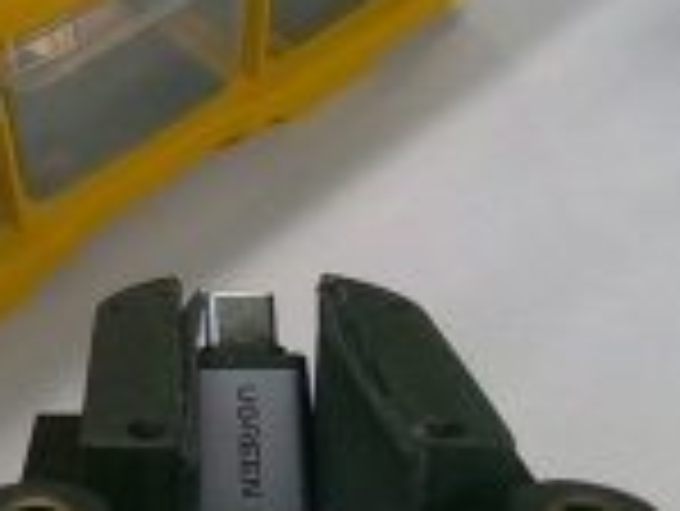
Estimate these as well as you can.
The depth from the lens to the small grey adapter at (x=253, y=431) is 9.3 centimeters.
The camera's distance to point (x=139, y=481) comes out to 7.4 centimeters.
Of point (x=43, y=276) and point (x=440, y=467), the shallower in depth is point (x=440, y=467).
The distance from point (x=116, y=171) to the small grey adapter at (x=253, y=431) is 29.1 centimeters.
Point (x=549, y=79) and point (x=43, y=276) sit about 24.6 centimeters from each other.
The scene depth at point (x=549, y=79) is 47.2 centimeters.
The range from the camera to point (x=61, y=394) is 33.1 centimeters.
